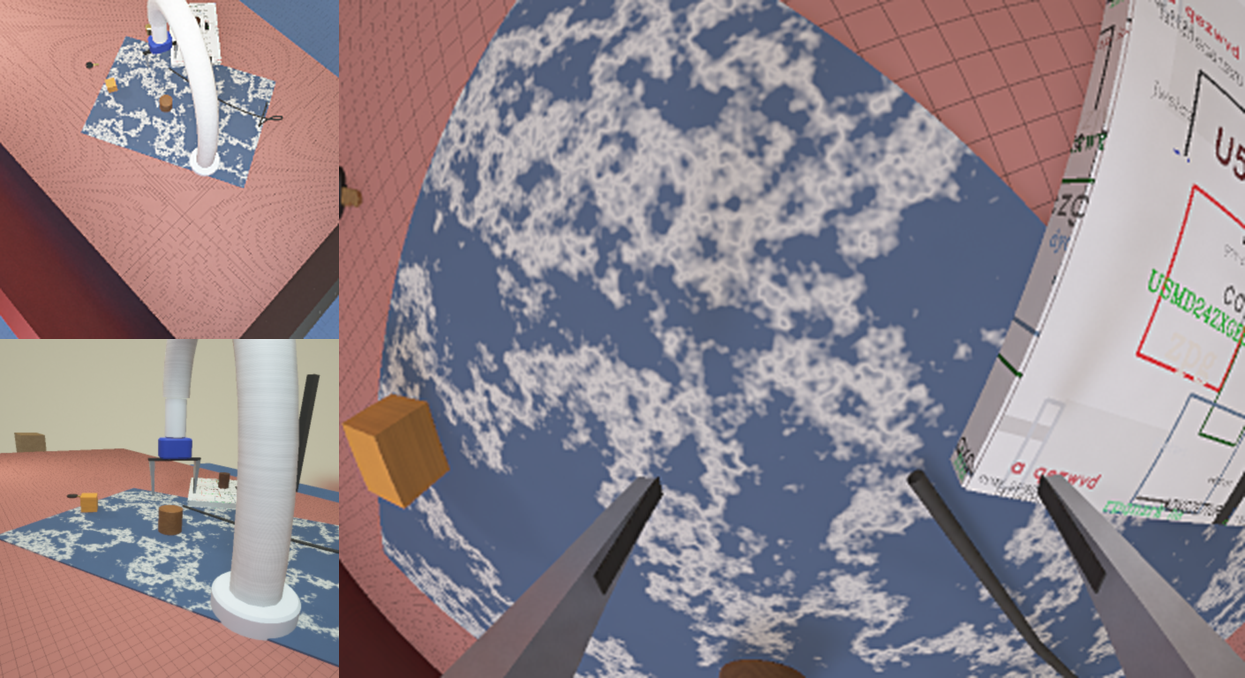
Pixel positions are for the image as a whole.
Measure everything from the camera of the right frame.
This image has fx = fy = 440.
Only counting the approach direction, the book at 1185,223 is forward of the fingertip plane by 0.5 in.
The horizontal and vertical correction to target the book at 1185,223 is 3.4 in right and 2.5 in up.
